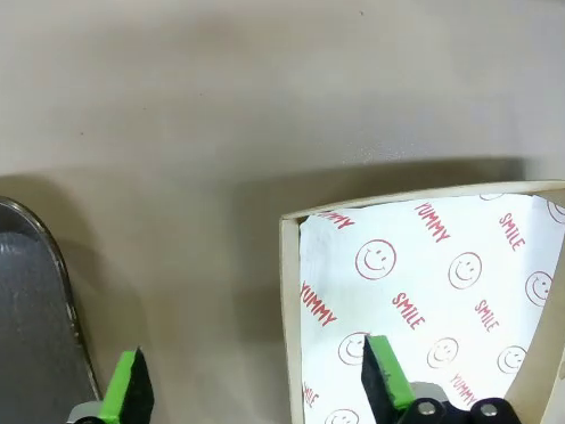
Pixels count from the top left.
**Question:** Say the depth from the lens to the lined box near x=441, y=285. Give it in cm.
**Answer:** Approximately 18.5cm

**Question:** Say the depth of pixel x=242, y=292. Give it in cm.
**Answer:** Approximately 17.7cm

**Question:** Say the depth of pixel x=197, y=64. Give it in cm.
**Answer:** Approximately 15.4cm

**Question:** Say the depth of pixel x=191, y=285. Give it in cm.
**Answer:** Approximately 17.3cm

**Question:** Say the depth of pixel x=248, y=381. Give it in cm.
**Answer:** Approximately 18.7cm

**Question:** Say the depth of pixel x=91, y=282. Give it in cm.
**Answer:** Approximately 16.9cm

